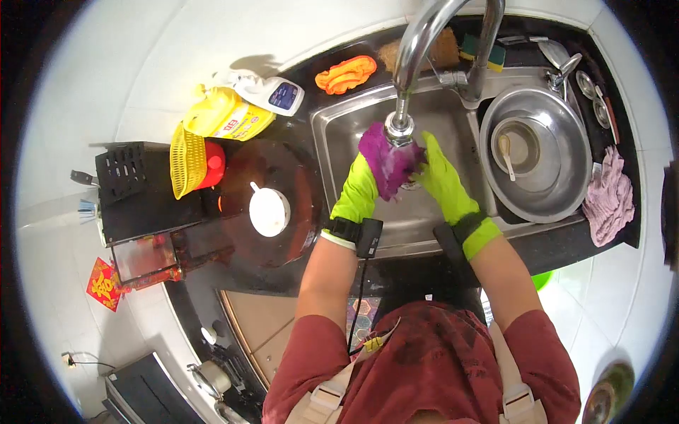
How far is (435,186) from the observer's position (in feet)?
1.297

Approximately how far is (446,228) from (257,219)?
408 mm

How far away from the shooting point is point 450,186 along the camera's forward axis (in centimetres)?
36.1

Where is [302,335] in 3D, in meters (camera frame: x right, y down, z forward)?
(-0.064, 0.171, 0.272)

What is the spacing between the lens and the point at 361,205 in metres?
0.394

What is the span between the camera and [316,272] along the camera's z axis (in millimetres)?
353

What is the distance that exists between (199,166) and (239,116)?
19.6 cm

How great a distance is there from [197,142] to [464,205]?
68.9cm

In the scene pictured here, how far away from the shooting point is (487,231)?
1.022ft

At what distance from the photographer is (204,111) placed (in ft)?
1.218

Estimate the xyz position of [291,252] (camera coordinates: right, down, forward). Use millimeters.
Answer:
(-146, 96, 551)

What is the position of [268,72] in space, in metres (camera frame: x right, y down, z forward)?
(-0.195, -0.353, 0.424)

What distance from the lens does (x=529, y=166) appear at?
42.2cm

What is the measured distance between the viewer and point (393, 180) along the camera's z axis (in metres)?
0.404

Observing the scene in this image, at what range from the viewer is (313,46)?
14.44 inches

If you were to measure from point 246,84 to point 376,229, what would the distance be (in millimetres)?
388
